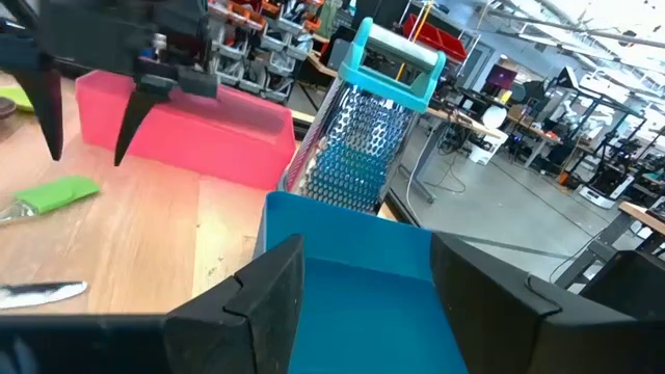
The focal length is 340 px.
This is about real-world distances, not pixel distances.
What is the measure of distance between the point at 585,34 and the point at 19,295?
5.98 meters

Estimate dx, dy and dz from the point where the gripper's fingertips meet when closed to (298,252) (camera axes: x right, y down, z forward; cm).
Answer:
(-2.0, -0.1, -1.9)

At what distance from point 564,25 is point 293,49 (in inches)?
174.49

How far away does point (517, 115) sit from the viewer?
16.455 ft

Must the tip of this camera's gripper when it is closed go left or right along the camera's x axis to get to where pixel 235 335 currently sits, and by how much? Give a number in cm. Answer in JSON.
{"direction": "left", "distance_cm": 2.6}

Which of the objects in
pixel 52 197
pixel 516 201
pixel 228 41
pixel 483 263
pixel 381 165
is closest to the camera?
pixel 483 263

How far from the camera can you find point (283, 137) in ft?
1.66

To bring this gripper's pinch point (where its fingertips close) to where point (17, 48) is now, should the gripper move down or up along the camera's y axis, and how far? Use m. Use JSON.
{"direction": "up", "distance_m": 0.115}

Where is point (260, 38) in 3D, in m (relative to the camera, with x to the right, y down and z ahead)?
(-0.427, -0.865, 1.936)

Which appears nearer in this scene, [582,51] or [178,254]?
[178,254]

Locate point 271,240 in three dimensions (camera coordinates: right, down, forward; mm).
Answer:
(-65, 54, 350)

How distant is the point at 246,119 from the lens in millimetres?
543

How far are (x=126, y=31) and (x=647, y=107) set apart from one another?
6175 millimetres

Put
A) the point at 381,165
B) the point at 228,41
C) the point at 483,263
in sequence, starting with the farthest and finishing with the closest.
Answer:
the point at 228,41 > the point at 381,165 > the point at 483,263

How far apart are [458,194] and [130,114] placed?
350.9 cm

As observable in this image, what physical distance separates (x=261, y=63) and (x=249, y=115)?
1.64 meters

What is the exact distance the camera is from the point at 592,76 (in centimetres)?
464.6

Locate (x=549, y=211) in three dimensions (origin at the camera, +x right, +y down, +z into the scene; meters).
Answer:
(2.817, 0.300, 4.367)

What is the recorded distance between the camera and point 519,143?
17.281ft

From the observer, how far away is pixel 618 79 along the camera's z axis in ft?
14.93

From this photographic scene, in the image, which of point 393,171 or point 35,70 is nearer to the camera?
point 35,70

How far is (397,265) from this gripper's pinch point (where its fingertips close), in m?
0.31

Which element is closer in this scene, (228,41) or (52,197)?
(52,197)

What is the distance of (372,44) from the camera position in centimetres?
38.2

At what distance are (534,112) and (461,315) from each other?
5.80 meters

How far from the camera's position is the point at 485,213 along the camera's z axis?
3.34 m

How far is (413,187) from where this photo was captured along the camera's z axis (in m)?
3.12
